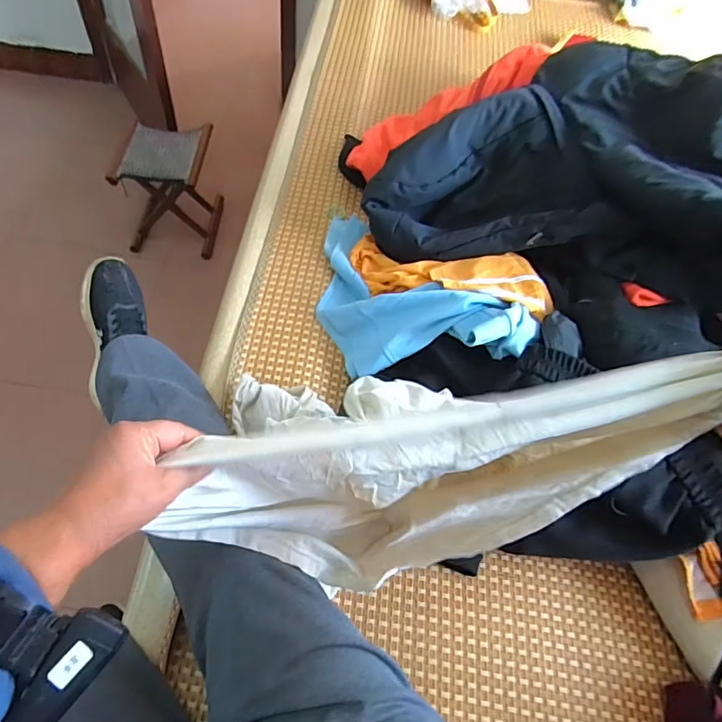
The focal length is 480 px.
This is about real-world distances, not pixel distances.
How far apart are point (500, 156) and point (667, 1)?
0.96 meters

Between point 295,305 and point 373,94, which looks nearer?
point 295,305

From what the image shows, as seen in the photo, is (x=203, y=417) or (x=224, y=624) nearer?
(x=224, y=624)

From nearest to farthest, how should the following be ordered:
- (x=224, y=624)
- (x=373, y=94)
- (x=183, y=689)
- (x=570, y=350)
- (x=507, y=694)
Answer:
(x=224, y=624), (x=183, y=689), (x=507, y=694), (x=570, y=350), (x=373, y=94)

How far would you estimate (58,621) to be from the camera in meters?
0.25

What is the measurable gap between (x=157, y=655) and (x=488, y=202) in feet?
2.77

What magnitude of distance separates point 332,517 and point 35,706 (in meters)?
0.28

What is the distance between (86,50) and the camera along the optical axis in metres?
2.15

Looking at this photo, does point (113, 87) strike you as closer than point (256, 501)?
No

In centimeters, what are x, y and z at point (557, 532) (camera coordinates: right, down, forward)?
(24.0, 21.6, 61.0)

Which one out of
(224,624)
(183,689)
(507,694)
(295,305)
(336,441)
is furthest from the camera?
(295,305)

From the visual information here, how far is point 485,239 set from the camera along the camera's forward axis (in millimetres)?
812

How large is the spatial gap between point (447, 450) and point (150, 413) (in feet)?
1.37

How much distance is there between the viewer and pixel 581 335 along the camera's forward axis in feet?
2.45

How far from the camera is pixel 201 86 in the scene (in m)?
2.25

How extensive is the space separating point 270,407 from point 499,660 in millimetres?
426

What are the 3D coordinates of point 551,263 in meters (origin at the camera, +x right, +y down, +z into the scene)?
(0.297, -0.149, 0.833)

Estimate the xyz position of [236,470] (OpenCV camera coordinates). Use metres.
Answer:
(-0.105, 0.092, 0.379)

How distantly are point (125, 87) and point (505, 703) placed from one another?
2.51 m

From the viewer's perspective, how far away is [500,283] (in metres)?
0.76

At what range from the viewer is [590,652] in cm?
58.4

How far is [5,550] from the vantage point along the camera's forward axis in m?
0.25

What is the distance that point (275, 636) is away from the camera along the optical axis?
40.7cm
